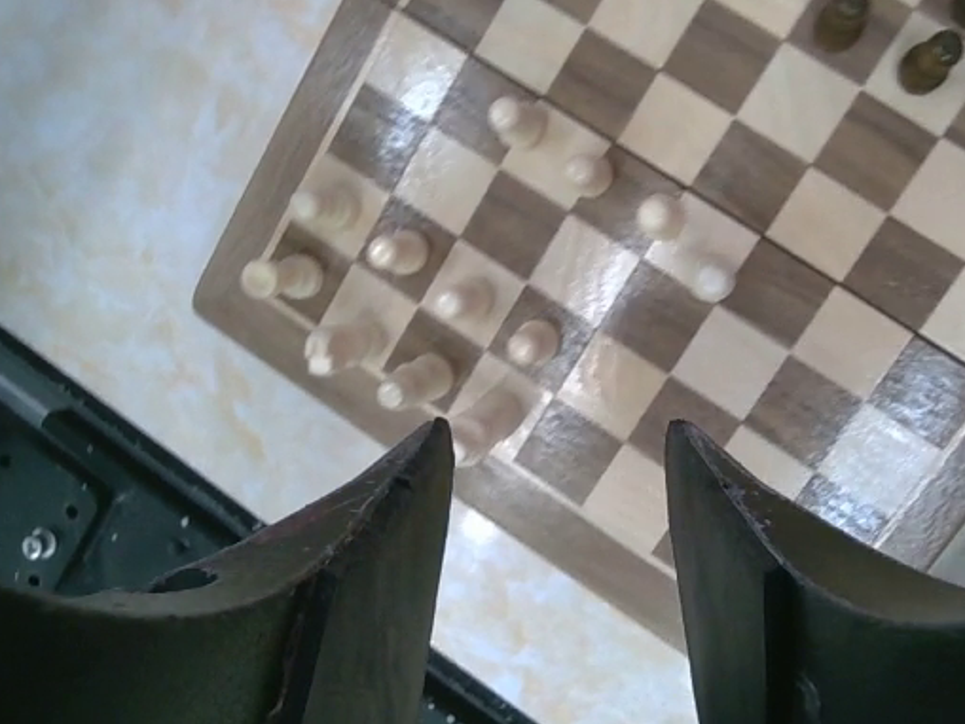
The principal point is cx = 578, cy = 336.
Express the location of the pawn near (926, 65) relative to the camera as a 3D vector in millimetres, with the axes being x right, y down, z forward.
(106, -83, 225)
